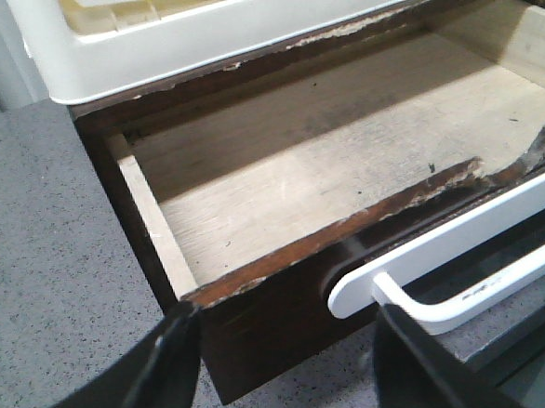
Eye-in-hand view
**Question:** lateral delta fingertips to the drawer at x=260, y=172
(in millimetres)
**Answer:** 15 mm left

